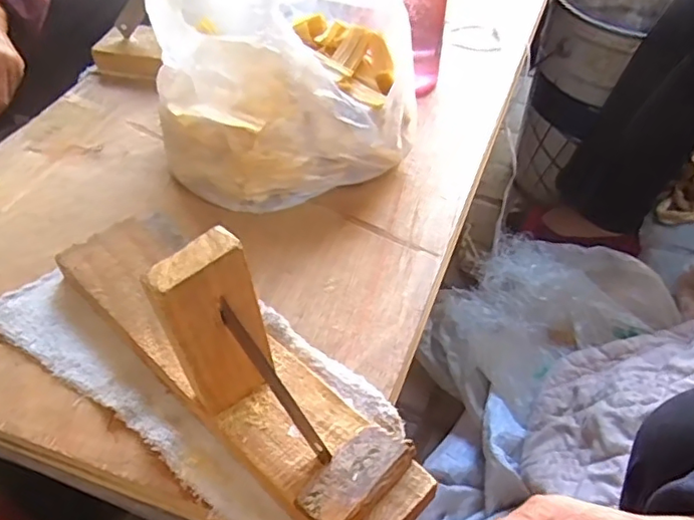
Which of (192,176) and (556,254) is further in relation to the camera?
(556,254)

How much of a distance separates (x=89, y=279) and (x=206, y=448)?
143 mm

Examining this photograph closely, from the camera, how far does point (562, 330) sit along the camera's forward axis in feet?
2.91

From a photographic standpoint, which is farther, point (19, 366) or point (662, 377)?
point (662, 377)

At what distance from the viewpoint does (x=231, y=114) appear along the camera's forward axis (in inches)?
17.34

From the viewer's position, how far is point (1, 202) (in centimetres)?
47.3

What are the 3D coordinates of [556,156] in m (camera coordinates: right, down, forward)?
(0.385, -0.188, 1.112)

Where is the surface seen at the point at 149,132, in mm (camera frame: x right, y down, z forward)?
(-174, -111, 541)

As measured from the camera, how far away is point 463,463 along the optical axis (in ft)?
2.52

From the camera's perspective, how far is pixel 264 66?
41.1 centimetres

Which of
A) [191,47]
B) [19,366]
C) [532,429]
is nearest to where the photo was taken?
[19,366]

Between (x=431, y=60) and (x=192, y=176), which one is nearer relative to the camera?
(x=192, y=176)

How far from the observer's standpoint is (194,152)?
0.45 m

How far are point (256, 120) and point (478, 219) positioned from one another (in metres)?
0.79

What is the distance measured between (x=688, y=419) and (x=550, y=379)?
0.44 meters

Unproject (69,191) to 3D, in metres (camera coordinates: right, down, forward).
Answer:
(-0.220, -0.053, 0.486)

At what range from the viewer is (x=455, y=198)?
1.569 feet

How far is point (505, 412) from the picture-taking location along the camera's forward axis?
79.3 cm

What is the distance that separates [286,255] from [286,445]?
0.537ft

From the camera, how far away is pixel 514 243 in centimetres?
95.1

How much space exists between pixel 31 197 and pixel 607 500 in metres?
0.59

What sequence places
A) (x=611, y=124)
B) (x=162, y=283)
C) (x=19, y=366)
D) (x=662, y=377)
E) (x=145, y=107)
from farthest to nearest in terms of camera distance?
(x=611, y=124) → (x=662, y=377) → (x=145, y=107) → (x=19, y=366) → (x=162, y=283)

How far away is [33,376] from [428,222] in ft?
0.93
